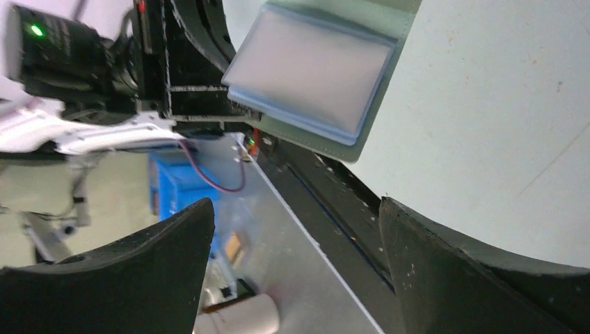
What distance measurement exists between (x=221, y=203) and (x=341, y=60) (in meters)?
0.635

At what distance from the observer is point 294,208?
1.672 ft

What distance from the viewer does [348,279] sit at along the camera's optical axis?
418mm

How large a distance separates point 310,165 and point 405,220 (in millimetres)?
355

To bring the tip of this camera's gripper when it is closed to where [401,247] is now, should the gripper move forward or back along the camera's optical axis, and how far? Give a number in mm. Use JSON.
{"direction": "back", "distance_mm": 32}

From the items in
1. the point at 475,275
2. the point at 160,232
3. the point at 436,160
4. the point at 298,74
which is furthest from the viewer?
the point at 436,160

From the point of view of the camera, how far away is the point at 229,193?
2.360 ft

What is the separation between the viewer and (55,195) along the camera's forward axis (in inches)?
31.11

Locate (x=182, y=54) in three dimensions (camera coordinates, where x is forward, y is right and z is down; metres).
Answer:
(0.230, -0.089, -0.088)

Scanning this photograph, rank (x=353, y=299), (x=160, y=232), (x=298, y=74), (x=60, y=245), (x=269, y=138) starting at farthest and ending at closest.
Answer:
(x=60, y=245)
(x=269, y=138)
(x=353, y=299)
(x=298, y=74)
(x=160, y=232)

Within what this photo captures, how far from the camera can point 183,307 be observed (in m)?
0.108

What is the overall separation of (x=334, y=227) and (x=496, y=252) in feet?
1.175

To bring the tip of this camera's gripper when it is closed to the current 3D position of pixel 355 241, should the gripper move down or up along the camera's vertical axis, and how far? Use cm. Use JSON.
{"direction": "down", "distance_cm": 8.3}

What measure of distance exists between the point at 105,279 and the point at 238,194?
626 millimetres

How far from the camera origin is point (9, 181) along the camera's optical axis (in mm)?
726

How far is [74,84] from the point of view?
25.0 cm

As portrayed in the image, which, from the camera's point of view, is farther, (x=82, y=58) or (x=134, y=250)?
(x=82, y=58)

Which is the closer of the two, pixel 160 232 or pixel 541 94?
pixel 160 232

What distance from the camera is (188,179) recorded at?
2.400ft

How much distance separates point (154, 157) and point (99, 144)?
0.365 m

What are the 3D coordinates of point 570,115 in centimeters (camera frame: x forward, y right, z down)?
(22.0, 20.3, -3.9)

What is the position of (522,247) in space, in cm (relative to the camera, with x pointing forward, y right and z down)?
(25.2, 19.2, 6.7)

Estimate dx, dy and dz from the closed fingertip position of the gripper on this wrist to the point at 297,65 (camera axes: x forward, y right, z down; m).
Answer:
(0.047, 0.001, -0.085)

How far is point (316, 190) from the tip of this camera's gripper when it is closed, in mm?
315

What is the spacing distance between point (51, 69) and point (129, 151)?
26.27 inches

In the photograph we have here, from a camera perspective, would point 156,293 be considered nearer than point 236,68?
Yes

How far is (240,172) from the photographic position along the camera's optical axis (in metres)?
0.669
